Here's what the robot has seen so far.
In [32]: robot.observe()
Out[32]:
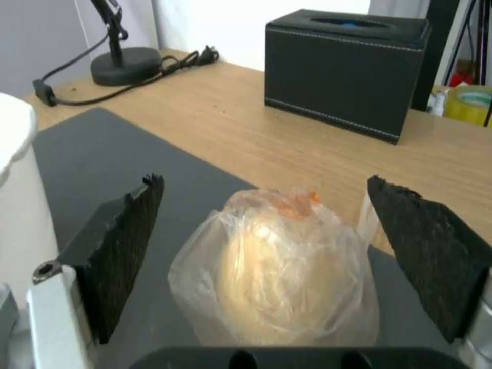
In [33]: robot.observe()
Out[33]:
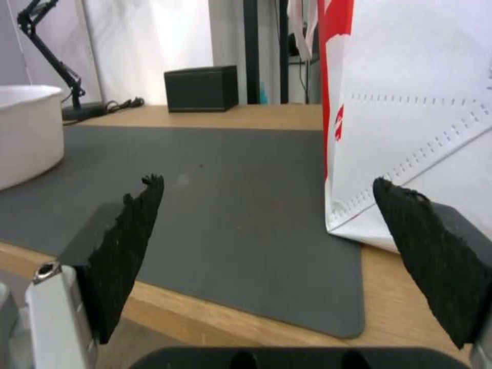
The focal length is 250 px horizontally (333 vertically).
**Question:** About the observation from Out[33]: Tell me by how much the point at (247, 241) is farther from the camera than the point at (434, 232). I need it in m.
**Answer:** 0.171

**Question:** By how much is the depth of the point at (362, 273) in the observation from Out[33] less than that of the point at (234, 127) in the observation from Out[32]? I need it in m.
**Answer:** 0.137

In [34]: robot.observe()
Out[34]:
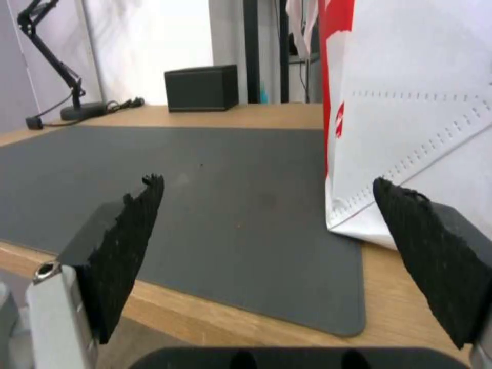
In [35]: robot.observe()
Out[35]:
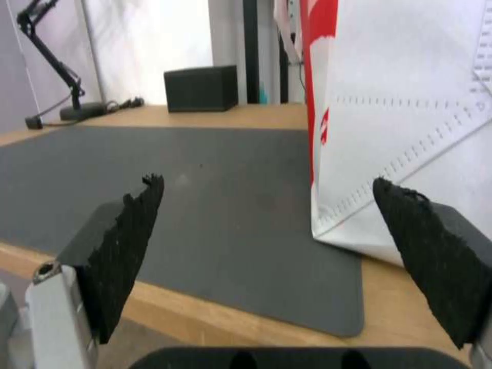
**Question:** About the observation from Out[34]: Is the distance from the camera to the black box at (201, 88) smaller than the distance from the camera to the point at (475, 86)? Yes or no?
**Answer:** No

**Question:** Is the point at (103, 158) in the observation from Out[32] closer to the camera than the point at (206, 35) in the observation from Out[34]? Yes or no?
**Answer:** Yes

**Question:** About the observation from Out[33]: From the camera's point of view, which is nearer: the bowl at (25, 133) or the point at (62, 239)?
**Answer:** point at (62, 239)

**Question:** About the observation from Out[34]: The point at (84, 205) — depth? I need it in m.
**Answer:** 0.349

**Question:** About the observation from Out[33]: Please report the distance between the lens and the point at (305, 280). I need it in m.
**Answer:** 0.207

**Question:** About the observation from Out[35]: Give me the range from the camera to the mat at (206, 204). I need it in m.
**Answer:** 0.328

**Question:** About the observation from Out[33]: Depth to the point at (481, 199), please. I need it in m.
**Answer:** 0.166

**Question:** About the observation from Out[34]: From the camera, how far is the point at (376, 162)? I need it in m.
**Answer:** 0.200

